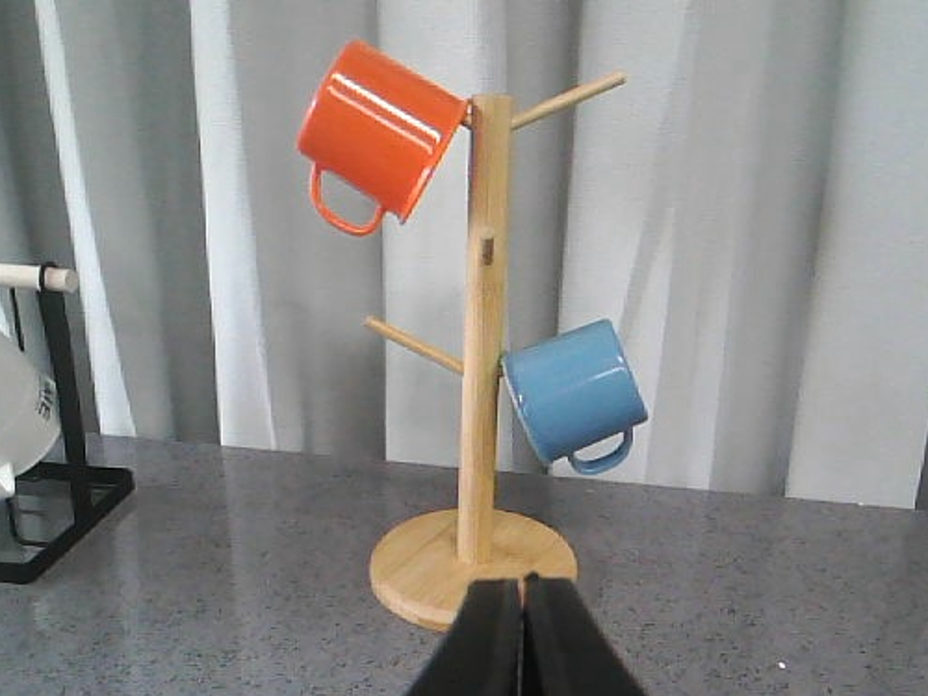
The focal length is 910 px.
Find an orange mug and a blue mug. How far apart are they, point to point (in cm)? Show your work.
Orange mug: at (372, 127), depth: about 45.3 cm
Blue mug: at (574, 394), depth: about 50.4 cm
Gap across the image: about 16.6 cm
Depth gap = 50.4 - 45.3 = 5.1 cm
Total distance = sqrt(gap across the image^2 + depth gap^2) = sqrt(16.6^2 + 5.1^2) = 17.4 cm
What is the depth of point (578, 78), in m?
0.62
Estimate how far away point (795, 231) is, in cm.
63.2
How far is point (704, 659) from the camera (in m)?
0.51
